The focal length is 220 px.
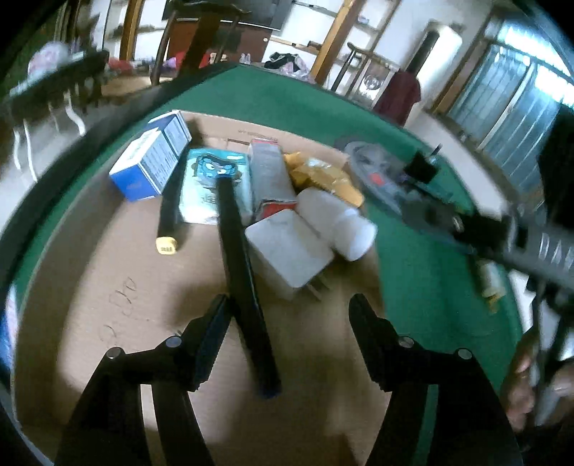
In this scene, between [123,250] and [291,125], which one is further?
[291,125]

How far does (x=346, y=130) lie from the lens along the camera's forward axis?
1.287ft

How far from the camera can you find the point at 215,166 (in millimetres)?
172

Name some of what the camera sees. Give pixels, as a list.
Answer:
- box (90,272)

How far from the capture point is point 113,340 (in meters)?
0.09

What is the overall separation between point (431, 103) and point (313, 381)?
2351 mm

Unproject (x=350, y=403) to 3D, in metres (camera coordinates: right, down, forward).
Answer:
(0.044, 0.111, 0.120)

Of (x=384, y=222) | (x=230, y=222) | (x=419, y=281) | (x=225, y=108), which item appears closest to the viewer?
(x=230, y=222)

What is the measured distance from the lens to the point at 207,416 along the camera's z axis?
91mm

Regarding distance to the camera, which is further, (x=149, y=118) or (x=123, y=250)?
(x=149, y=118)

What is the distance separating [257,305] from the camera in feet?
0.40

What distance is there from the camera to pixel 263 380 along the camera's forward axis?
101 mm

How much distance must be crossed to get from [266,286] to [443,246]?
0.948 ft

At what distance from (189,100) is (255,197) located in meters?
0.27

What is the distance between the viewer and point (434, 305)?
0.671 feet

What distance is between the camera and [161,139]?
140 mm

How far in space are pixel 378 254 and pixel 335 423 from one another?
0.539 feet

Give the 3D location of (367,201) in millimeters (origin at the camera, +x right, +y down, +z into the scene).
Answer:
(100, -53, 262)
